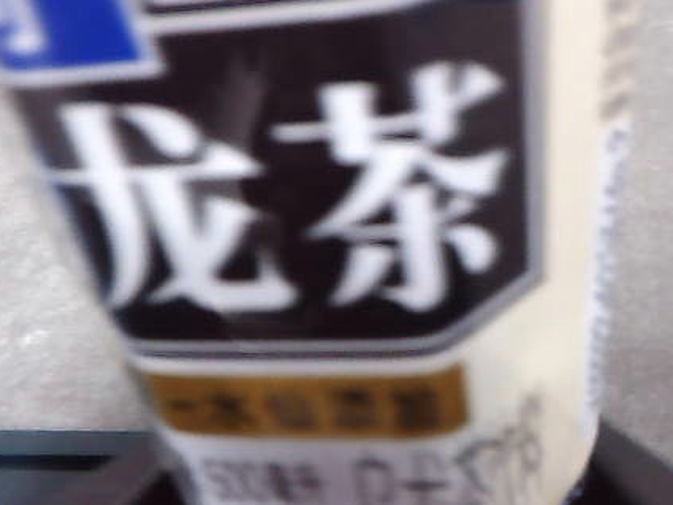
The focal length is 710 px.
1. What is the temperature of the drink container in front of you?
I can't tell its temperature from a photo.
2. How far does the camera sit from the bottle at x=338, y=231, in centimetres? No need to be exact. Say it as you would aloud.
Five centimetres
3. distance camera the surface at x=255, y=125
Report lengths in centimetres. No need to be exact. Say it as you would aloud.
Five centimetres
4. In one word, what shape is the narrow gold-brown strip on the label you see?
Rectangular
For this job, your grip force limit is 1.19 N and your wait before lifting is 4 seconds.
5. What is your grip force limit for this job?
1.19 N
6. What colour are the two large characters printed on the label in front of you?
The two large characters are white.
